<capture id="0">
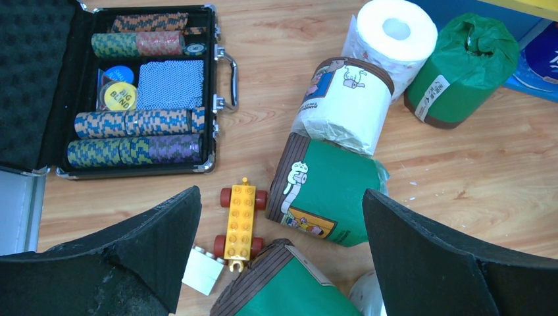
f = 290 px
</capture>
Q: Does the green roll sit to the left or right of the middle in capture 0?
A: right
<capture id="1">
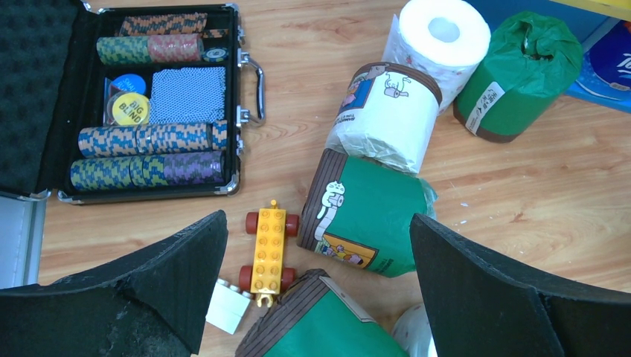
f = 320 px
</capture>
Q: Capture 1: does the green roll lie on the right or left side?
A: right
